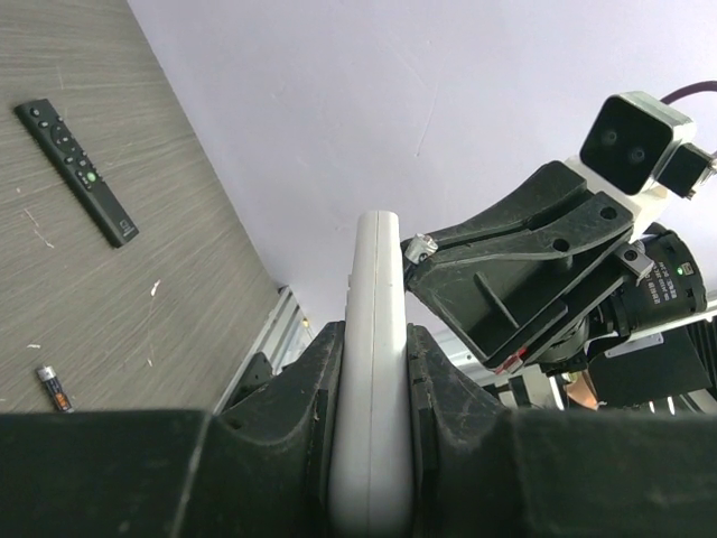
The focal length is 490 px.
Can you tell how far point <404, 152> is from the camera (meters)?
approximately 0.785 m
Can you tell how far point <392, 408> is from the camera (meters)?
approximately 0.100 m
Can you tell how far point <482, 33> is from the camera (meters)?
approximately 0.710 m
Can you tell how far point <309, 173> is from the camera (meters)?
approximately 0.810 m
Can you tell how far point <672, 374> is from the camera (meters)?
approximately 0.935 m
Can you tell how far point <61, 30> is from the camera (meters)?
approximately 0.547 m
